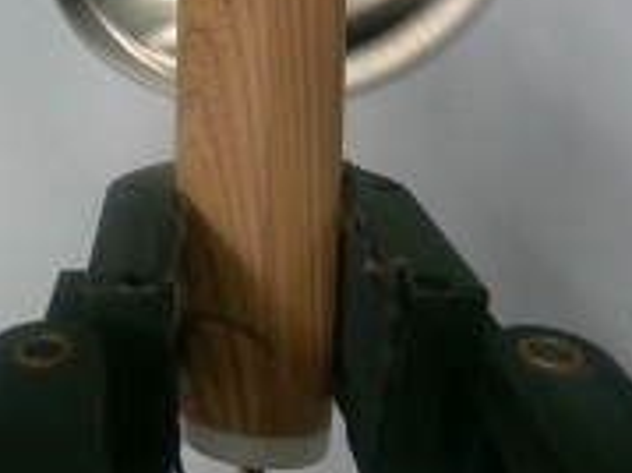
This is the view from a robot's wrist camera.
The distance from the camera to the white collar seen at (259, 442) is 94 mm.
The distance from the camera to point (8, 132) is 215 mm.
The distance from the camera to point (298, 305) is 94 mm.
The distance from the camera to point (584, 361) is 77 mm.
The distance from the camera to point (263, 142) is 92 mm.
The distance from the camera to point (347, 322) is 93 mm.
